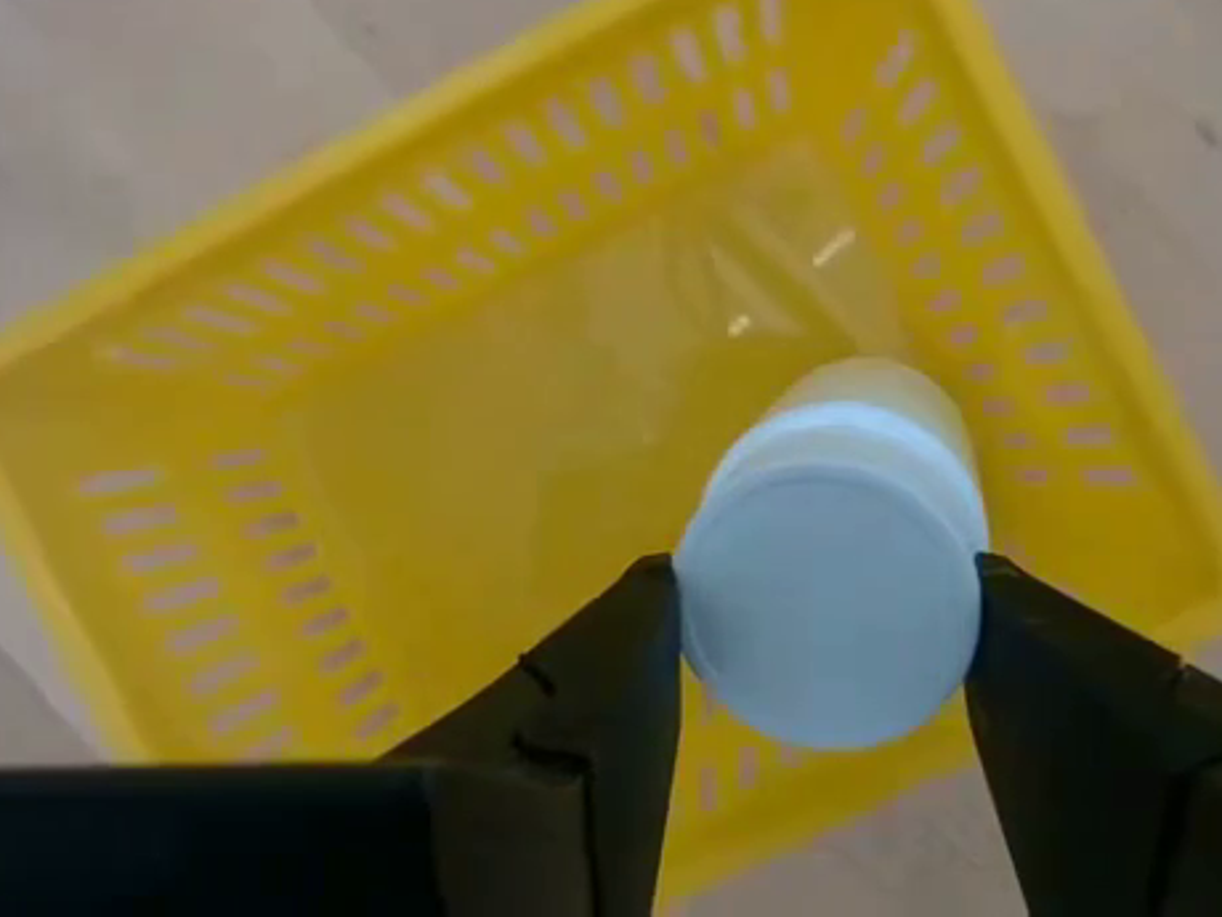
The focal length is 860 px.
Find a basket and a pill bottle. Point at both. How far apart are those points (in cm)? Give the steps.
Basket: at (543, 415), depth ≈ 17.0 cm
Pill bottle: at (838, 572), depth ≈ 9.1 cm
Difference across the image ≈ 5.2 cm
Depth difference = 17.0 - 9.1 = 7.9 cm
Total distance = √(difference across the image² + depth difference²) = √(5.2² + 7.9²) = 9.5 cm
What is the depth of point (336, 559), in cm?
17.0
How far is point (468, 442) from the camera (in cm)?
17.0
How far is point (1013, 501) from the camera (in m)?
0.155
